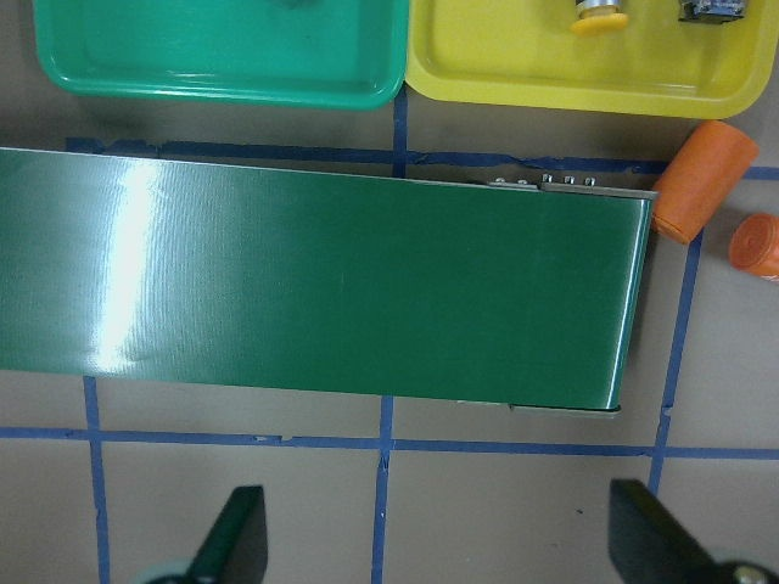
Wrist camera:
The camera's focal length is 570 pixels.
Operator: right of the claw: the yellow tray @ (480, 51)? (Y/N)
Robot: Y
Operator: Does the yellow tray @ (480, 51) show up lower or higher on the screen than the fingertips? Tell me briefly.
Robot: In the image, the yellow tray @ (480, 51) appears higher than the fingertips.
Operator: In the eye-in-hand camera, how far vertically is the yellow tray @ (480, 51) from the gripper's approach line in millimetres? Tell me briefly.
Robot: A correction of 202 mm up.
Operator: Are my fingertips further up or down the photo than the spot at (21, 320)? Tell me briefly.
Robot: The fingertips are further down in the photo.
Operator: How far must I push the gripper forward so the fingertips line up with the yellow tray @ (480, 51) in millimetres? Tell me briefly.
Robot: 271 mm in the pointing direction.
